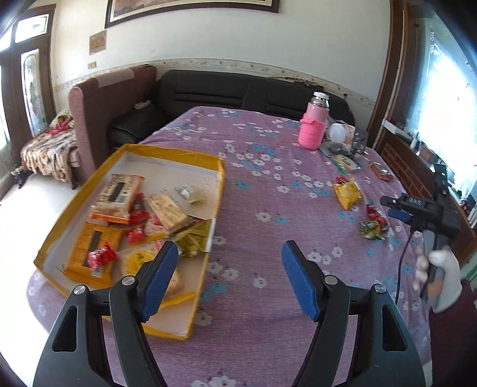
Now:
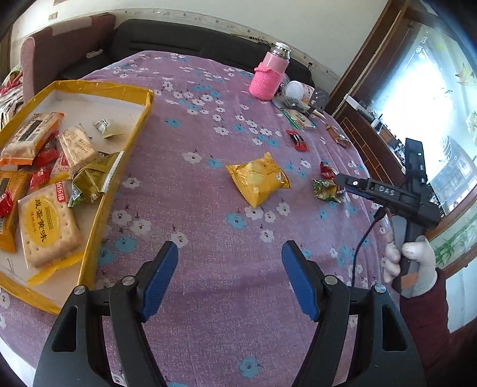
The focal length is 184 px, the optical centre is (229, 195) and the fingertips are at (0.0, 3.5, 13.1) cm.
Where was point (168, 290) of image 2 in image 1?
[253, 318]
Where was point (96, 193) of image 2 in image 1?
[198, 251]
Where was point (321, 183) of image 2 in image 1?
[367, 226]
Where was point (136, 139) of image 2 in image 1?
[219, 206]
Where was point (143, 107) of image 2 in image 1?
[216, 173]
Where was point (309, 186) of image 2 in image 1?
[357, 229]
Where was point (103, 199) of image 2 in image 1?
[206, 256]
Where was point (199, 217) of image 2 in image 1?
[274, 265]
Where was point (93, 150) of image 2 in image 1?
[184, 214]
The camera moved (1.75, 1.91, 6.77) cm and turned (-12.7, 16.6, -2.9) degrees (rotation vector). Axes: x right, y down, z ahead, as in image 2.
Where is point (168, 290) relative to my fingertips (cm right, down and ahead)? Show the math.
Same point in image 1: (253, 318)
Lens distortion: too large to triangulate
Depth by eye ≈ 13.8 cm
Right of the camera ≈ -5.3 cm
Down from the camera ≈ 8.3 cm
Offset = (right, down, depth) − fingertips = (-5.3, 8.3, 13.8) − (0.0, 3.5, 13.1) = (-5.3, 4.8, 0.7) cm
Is that point where the fingertips would close? no
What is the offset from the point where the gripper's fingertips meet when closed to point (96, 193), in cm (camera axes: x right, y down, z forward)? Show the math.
Same point in image 1: (198, 251)
Lens distortion: too large to triangulate
Depth by eye ≈ 13.6 cm
Right of the camera ≈ -12.1 cm
Down from the camera ≈ -0.2 cm
Offset = (right, down, depth) − fingertips = (-12.1, -0.2, 13.6) − (0.0, 3.5, 13.1) = (-12.1, -3.7, 0.5) cm
Is that point where the fingertips would close? no
